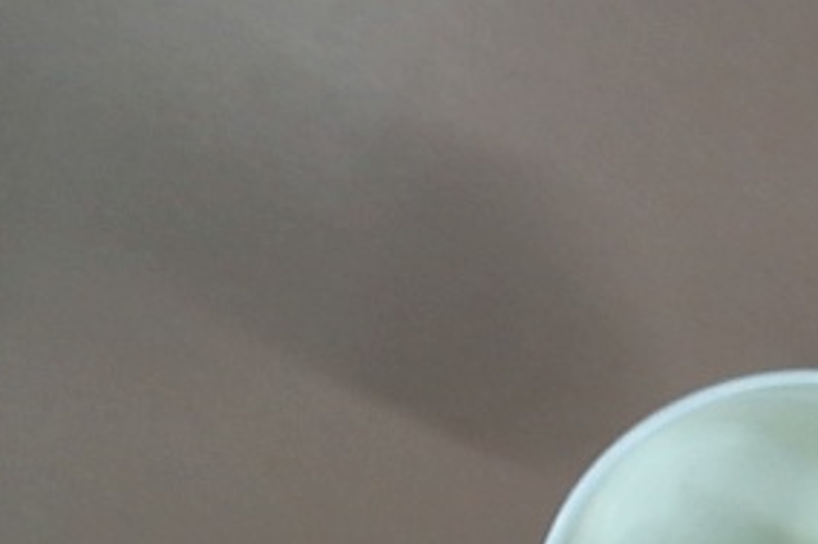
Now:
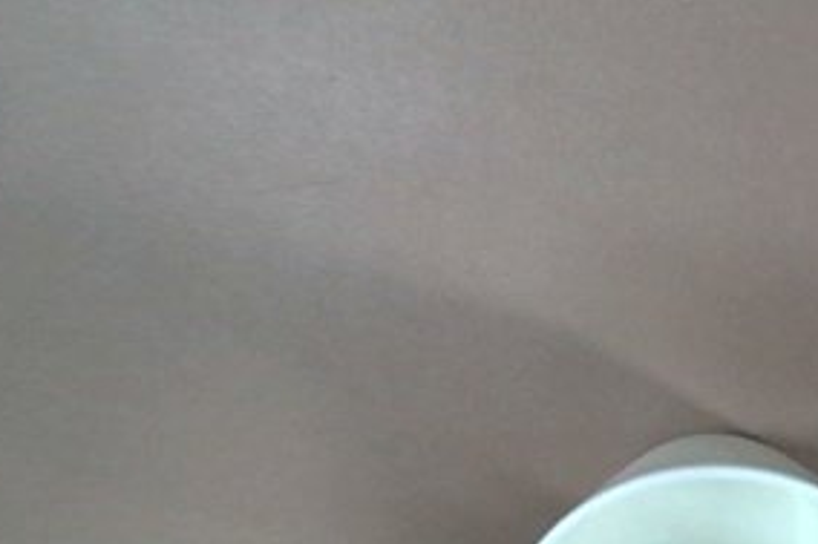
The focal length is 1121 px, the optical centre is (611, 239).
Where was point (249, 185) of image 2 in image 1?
out of view
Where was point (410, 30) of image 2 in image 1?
out of view
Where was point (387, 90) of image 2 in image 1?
out of view
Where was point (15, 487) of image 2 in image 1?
out of view
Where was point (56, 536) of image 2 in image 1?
out of view
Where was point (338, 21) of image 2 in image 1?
out of view
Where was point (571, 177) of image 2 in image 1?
out of view
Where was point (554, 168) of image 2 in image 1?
out of view
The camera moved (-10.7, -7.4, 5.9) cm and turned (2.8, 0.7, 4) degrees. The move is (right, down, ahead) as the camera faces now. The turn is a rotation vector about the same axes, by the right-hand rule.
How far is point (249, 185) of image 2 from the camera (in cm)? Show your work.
Match in image 1: out of view, so can't triangulate
Depth ≈ 27.0 cm
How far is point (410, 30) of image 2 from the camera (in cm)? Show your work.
Match in image 1: out of view, so can't triangulate
Depth ≈ 26.7 cm
